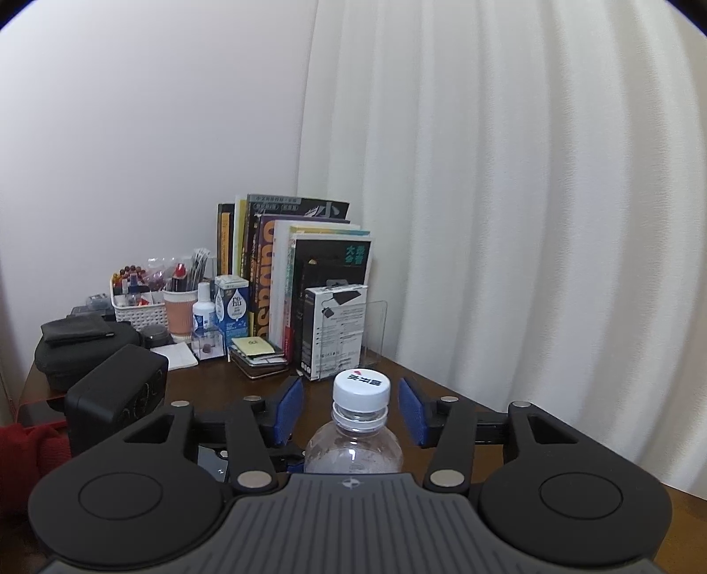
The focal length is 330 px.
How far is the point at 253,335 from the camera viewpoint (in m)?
0.584

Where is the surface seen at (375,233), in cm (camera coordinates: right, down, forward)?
(3.7, -13.3, 63.0)

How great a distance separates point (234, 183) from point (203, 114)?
19.9cm

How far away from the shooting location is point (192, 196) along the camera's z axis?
69.0 cm

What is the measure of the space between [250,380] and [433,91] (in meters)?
0.582

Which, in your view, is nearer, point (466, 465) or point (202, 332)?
point (466, 465)

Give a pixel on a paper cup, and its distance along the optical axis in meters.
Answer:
(179, 309), 0.552 meters

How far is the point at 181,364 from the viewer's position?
0.496 m

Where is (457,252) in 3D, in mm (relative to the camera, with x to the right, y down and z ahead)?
(166, -82, 527)

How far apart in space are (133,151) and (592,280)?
90.6 centimetres

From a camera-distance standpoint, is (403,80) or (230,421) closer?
(230,421)

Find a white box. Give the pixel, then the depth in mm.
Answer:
(334,331), 503 mm

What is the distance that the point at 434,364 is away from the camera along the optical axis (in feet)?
1.891

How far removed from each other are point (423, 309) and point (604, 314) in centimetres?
30.5

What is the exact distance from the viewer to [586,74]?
12.00 inches

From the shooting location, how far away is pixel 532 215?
1.402ft

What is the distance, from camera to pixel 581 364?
1.263 feet

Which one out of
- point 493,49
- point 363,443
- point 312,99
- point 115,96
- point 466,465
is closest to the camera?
point 466,465

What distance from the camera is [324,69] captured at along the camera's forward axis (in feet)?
2.348

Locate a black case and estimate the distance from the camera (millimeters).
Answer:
(84,353), 369 millimeters
